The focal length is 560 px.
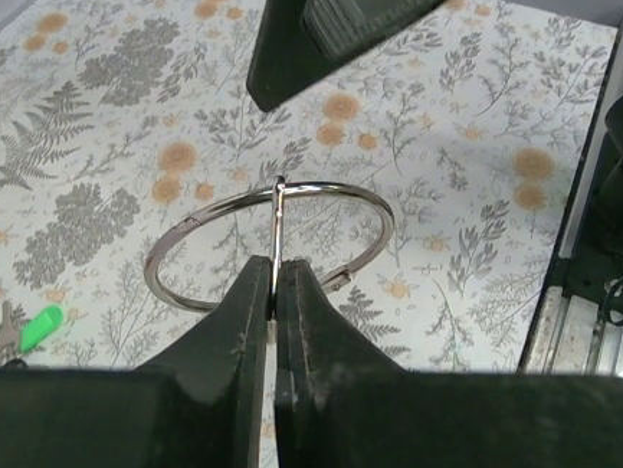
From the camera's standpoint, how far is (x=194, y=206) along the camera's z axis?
1.766ft

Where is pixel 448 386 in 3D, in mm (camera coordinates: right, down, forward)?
(8, 9, 34)

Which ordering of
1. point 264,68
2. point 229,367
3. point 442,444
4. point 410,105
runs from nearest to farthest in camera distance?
point 442,444 < point 229,367 < point 264,68 < point 410,105

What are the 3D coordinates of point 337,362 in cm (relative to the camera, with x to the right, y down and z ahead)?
(0.4, 1.8, 8.0)

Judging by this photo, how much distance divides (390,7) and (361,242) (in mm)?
396

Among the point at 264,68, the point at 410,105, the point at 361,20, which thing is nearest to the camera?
the point at 361,20

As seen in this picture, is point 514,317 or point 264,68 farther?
point 514,317

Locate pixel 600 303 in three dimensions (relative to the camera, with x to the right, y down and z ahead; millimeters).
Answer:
(238, 57, 474)

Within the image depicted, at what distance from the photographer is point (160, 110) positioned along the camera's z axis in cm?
60.5

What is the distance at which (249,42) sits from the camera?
0.658 meters

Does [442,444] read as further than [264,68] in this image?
No

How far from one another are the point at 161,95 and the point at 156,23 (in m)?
0.129

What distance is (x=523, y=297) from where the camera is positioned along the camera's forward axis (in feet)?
1.582

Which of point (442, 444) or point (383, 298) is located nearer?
point (442, 444)

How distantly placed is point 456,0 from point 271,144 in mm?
316

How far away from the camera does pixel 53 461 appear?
30mm

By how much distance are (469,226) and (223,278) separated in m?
0.228

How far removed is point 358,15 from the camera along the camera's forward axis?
0.120 meters

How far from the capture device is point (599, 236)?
49.5 cm

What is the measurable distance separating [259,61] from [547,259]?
39.7cm

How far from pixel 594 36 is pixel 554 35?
0.045 metres

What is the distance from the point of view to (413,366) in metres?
0.455

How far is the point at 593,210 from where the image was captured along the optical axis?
507 millimetres
